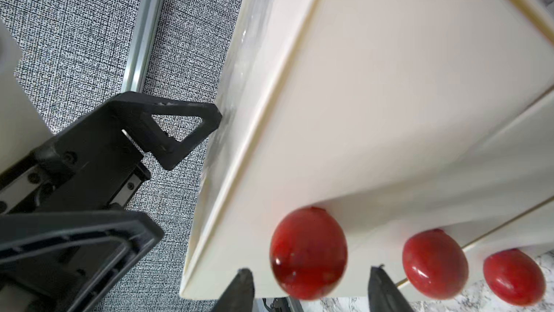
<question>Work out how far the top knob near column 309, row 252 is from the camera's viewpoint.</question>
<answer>Around 0.088 m.</answer>
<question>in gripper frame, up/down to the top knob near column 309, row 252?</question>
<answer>Move 0.016 m up.</answer>
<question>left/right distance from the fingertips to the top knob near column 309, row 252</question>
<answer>Just about 0.001 m left.</answer>
